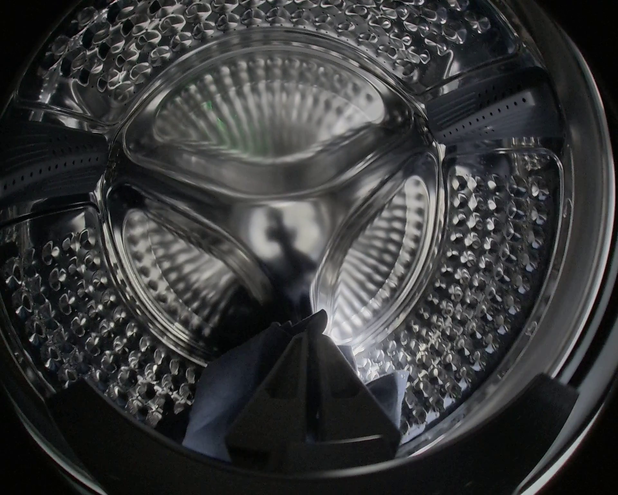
Do you think pixel x=398, y=341 or pixel x=460, y=266 is closer to the camera?
Pixel x=460, y=266.

Find the real distance, not the image one, between pixel x=434, y=327 and pixel x=458, y=243. (Unit: cm)
12.3 cm.

Please identify which of pixel x=434, y=327 and pixel x=373, y=367 is nearest the camera.
Pixel x=434, y=327.

what is distance between pixel x=167, y=341 and pixel x=460, y=266
(Unit: cm)
41.0 cm.

How far are pixel x=398, y=341 and pixel x=445, y=329 from each other (cm)?
8.0 cm.

How far away from the viewer does pixel x=445, y=329 sit (cm)?
16.8 cm.

